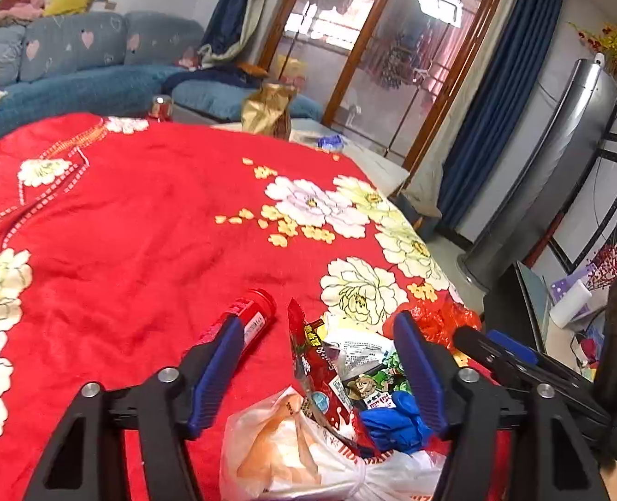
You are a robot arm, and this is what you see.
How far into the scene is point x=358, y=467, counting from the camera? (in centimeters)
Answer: 13.1
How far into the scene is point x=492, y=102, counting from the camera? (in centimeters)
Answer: 139.2
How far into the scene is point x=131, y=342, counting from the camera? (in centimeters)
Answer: 17.6
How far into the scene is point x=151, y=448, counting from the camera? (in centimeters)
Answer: 4.5
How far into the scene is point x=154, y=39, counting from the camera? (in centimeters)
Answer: 171.8
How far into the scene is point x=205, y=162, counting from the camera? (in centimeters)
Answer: 42.4
